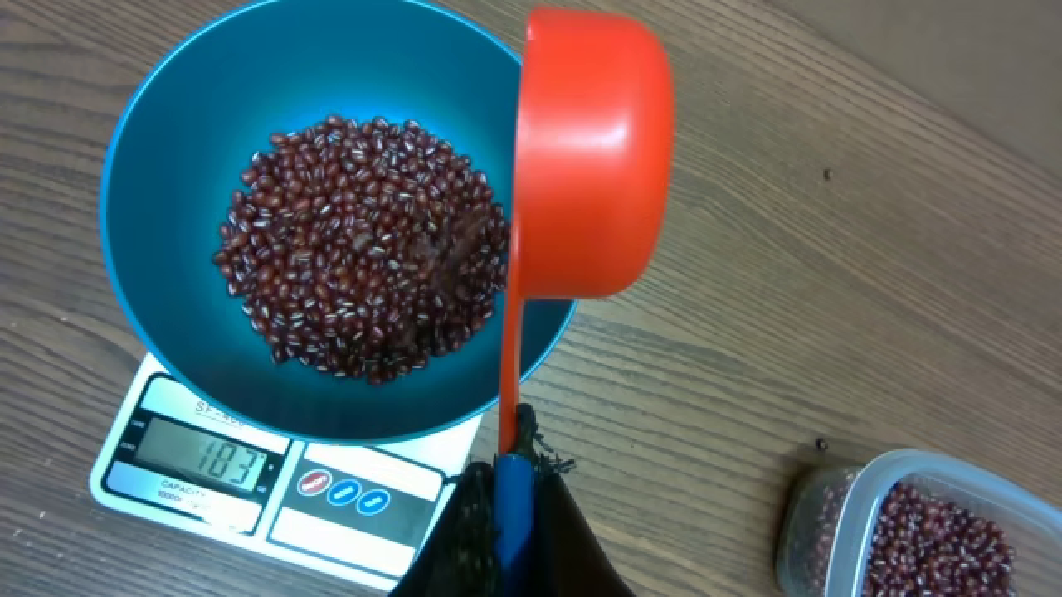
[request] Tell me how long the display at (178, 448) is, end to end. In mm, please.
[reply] 51mm
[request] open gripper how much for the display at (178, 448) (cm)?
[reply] 2.0cm
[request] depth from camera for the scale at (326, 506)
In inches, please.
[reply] 9.8in
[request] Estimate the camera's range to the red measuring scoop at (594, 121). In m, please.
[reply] 0.091m
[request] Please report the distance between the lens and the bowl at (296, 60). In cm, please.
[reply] 21.5cm
